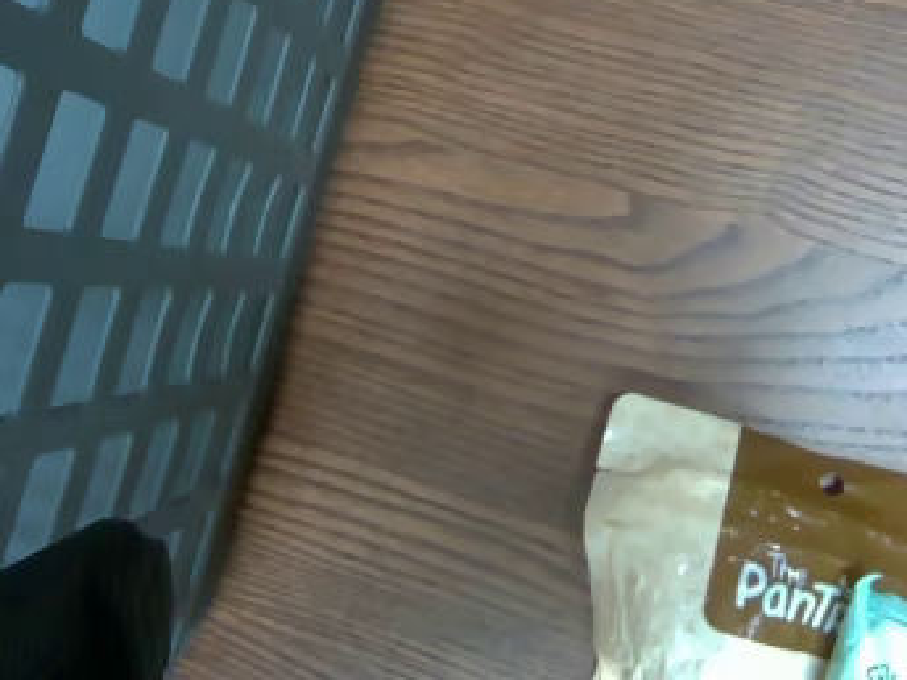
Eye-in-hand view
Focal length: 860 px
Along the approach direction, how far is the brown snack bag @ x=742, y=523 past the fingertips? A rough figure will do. Something like 14 centimetres.
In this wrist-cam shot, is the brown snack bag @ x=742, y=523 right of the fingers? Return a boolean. true
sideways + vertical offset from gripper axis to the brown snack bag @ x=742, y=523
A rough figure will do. It's 5 centimetres right and 12 centimetres down.
